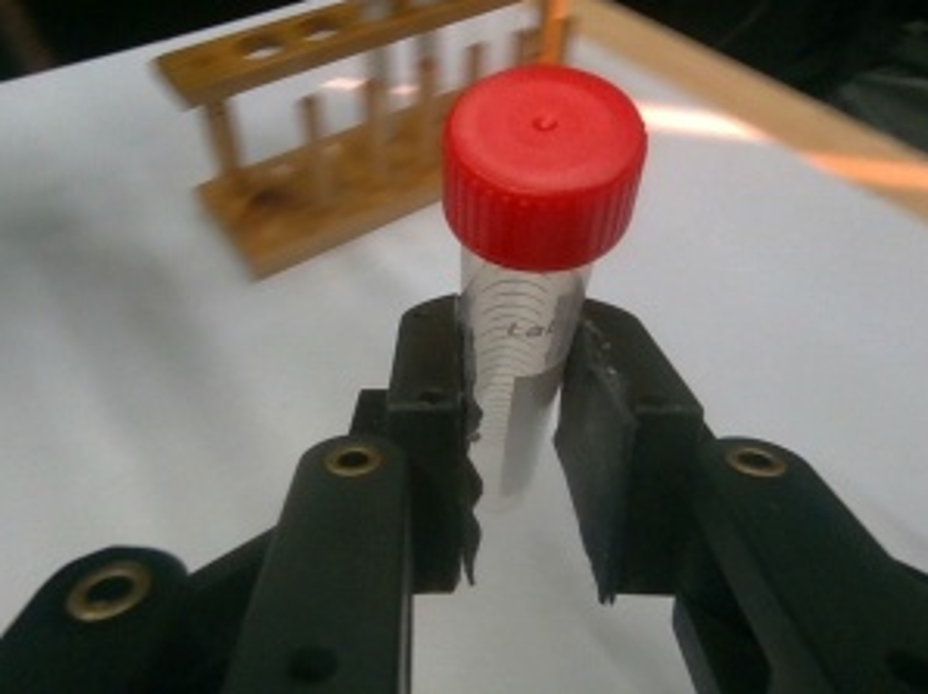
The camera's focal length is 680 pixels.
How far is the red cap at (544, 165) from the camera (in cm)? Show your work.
Actual size ≈ 1.7 cm
Endpoints: (544, 66), (544, 269)
Size in the image = 269 - 66 = 203 px
Depth = focal length · actual size / size in the image = 680 · 1.7 / 203 = 5.7 cm
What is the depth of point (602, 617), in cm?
21.7
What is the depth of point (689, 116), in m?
0.418
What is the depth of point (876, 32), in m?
1.462
